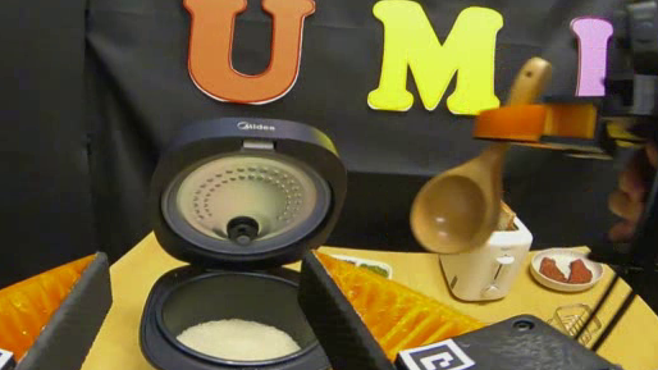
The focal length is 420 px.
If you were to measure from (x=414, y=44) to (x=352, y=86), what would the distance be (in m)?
0.184

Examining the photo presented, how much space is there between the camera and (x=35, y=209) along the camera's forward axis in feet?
2.611

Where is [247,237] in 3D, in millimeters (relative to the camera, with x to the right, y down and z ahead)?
(-97, 76, 504)

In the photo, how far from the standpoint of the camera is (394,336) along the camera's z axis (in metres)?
0.108

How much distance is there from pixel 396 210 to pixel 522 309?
422 millimetres

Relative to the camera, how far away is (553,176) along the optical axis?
37.89 inches

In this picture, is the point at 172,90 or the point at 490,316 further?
the point at 172,90

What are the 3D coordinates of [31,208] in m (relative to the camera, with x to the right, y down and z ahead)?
(-0.682, 0.106, 0.784)

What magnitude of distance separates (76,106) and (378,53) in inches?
29.12

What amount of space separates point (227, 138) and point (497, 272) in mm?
540

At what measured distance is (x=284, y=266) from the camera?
1.863 ft

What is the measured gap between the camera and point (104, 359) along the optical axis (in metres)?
0.457

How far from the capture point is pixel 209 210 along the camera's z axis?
47.1cm

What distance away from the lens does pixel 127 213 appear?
98.6cm

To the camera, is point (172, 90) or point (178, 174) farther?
point (172, 90)

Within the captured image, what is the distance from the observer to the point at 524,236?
2.171 feet

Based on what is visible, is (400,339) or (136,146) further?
(136,146)
